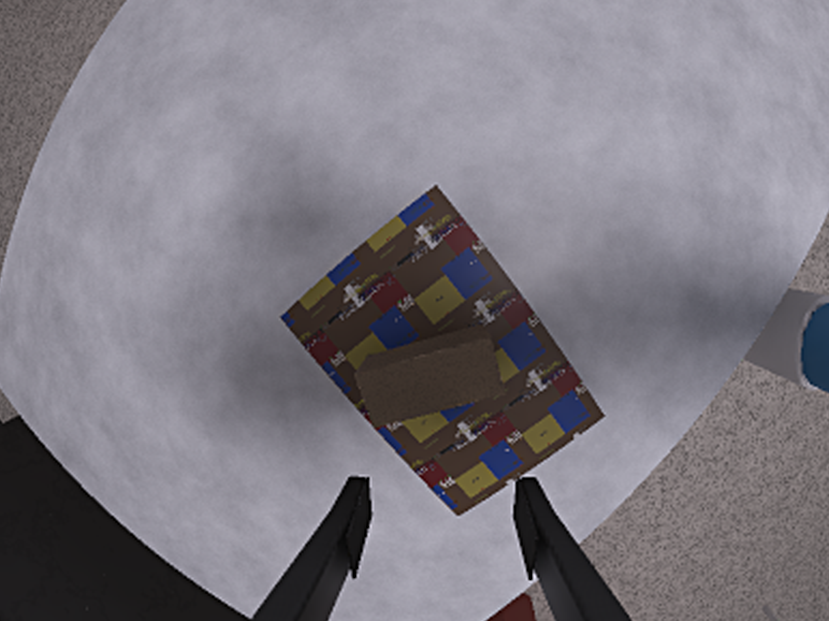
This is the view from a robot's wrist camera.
**Camera view: the spot at <692, 246> left or right of the gripper?**
right

**So is the spot at <757, 71> left of the fingers, or right of them?**
right

**Give the horizontal offset in the image from the fingertips to the box at <430, 377>. (Unit: inches) Just the number. Positive means right.**
-0.3

**How far should I advance the hand so its fingertips are level with the book at <432, 299>, in inches? Just the number.**
4.0

**Along the approach direction, how far must the gripper still advance to reach the box at <430, 377>, in inches? Just the number.**
2.4

**How far apart are the jaw tips and the spot at <553, 80>, in inches? Just the number.**
10.7

**Calculate the tool-frame translation, excluding approach, that aligns the gripper with the book at <432, 299>. (Unit: inches) Just the number. Positive means right and down.**
(-0.3, -3.1)

